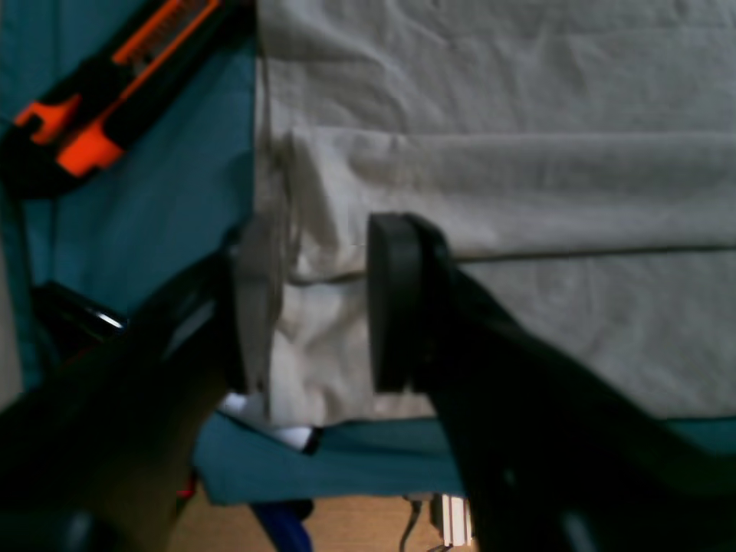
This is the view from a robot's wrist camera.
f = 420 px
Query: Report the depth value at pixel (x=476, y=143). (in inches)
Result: 8.2 inches
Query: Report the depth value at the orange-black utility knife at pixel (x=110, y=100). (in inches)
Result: 7.1 inches
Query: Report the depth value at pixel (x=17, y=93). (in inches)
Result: 7.6 inches
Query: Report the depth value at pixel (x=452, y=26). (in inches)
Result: 8.3 inches
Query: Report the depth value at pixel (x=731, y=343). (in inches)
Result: 8.6 inches
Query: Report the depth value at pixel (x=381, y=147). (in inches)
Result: 8.1 inches
